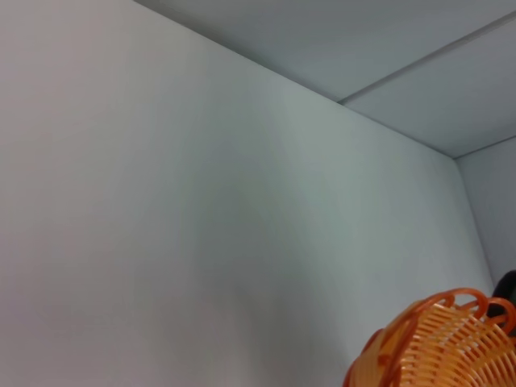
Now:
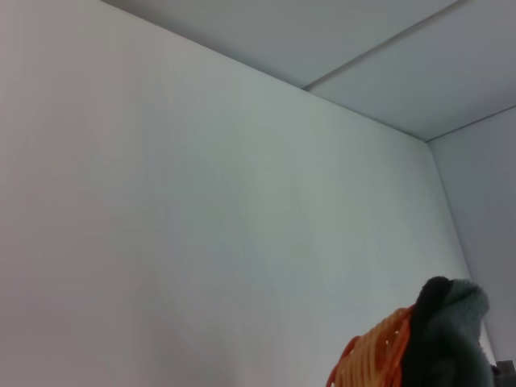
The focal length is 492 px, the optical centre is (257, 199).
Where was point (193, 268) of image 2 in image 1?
[236, 268]
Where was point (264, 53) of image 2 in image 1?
[305, 67]
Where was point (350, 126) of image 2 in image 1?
[381, 141]
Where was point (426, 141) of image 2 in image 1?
[454, 158]
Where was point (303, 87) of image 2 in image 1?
[338, 101]
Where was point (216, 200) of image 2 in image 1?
[258, 204]
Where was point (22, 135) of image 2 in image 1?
[89, 135]
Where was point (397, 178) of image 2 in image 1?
[426, 193]
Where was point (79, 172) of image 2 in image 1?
[138, 172]
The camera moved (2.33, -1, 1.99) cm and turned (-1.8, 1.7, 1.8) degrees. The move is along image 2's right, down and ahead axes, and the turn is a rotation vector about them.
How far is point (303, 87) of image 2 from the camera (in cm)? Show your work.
Same point in image 1: (338, 101)
Lens distortion: small
With the camera's turn undone = (338, 101) rotated by (1.8, -1.7, -1.8) degrees = (320, 83)
Shift in x = 320 - 303 = 17 px
Pixels from centre = 320 - 257 = 63 px
Depth = (focal length * move right - pixels from centre * move ahead) / shift = (492 * 2.33 - 63 * 1.99) / 17 = (1146.36 - 125.37) / 17 = 1020.99 / 17 = 60.1 cm
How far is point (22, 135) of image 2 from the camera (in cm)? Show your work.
Same point in image 1: (89, 135)
Lens distortion: small
With the camera's turn undone = (89, 135) rotated by (1.8, -1.7, -1.8) degrees = (70, 124)
Shift in x = 70 - 22 = 48 px
Pixels from centre = 70 - 257 = -187 px
Depth = (focal length * move right - pixels from centre * move ahead) / shift = (492 * 2.33 - (-187) * 1.99) / 48 = (1146.36 - (-372.13)) / 48 = 1518.49 / 48 = 31.6 cm
